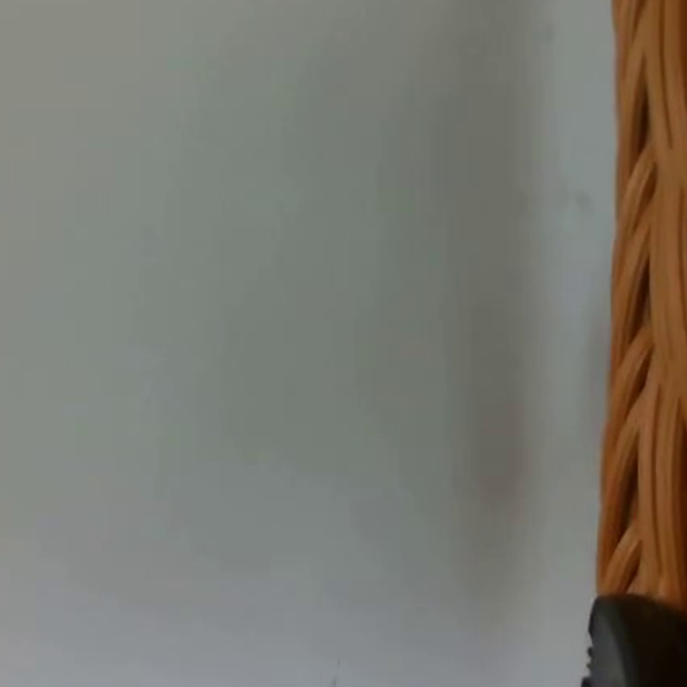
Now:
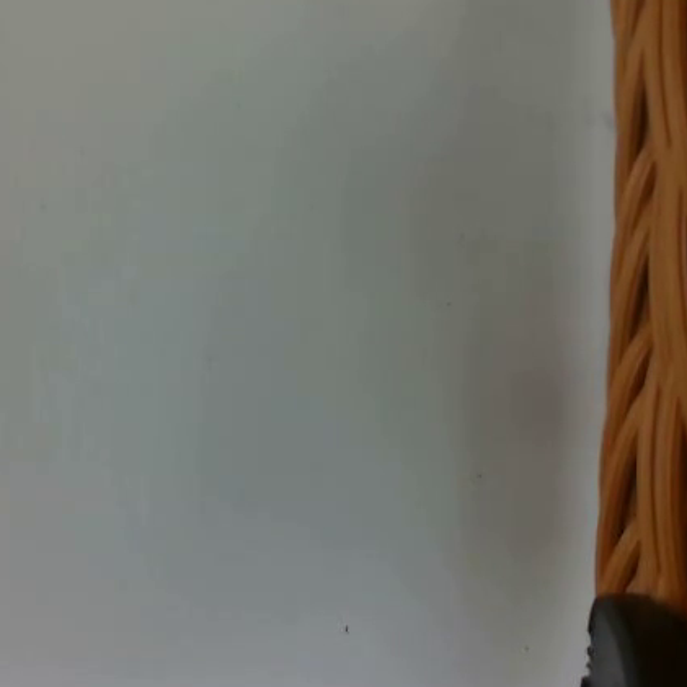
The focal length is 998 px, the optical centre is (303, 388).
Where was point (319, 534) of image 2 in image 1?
[312, 609]
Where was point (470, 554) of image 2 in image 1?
[460, 622]
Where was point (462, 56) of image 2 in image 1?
[452, 139]
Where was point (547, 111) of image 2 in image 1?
[535, 189]
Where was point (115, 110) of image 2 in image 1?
[114, 208]
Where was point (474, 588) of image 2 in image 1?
[463, 655]
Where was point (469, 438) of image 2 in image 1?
[458, 510]
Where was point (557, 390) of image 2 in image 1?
[544, 460]
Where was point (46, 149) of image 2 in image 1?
[48, 250]
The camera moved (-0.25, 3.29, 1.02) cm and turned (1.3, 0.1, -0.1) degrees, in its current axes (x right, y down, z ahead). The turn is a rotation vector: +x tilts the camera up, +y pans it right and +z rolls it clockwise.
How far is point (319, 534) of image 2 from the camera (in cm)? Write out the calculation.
Match in image 1: (312, 609)
Lens distortion: small
With the camera's turn undone = (312, 609) rotated by (-1.3, -0.1, 0.1) degrees = (310, 633)
Parallax in y = 633 − 534 = 99 px
Pixels from centre = 633 − 388 = 245 px
Depth = (focal length × move down − pixels from centre × move ahead) / parallax = (998 × 3.29 − 245 × 1.02) / 99 = (3283.42 − 249.9) / 99 = 3033.52 / 99 = 30.6 cm
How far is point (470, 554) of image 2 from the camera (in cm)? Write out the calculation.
Match in image 1: (460, 622)
Lens distortion: small
With the camera's turn undone = (460, 622) rotated by (-1.3, -0.1, 0.1) degrees = (459, 646)
Parallax in y = 646 − 554 = 92 px
Pixels from centre = 646 − 388 = 258 px
Depth = (focal length × move down − pixels from centre × move ahead) / parallax = (998 × 3.29 − 258 × 1.02) / 92 = (3283.42 − 263.16) / 92 = 3020.26 / 92 = 32.8 cm
